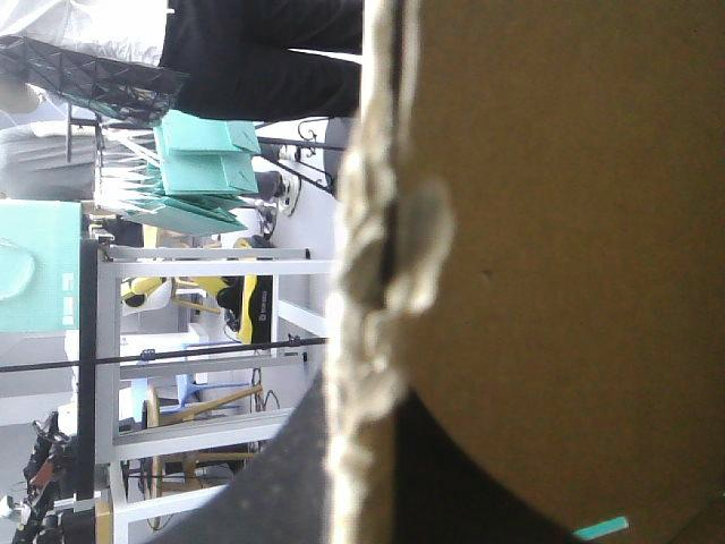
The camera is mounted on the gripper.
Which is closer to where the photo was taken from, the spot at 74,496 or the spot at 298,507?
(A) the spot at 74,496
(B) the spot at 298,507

(B)

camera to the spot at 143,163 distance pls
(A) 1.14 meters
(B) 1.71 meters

(B)

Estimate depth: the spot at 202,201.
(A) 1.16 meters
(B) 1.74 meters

(B)

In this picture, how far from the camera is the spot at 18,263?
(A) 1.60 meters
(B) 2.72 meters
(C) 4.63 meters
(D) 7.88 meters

(A)

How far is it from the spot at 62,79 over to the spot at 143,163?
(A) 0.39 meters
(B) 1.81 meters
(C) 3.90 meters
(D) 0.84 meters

(D)

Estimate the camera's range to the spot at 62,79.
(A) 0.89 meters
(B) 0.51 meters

(A)

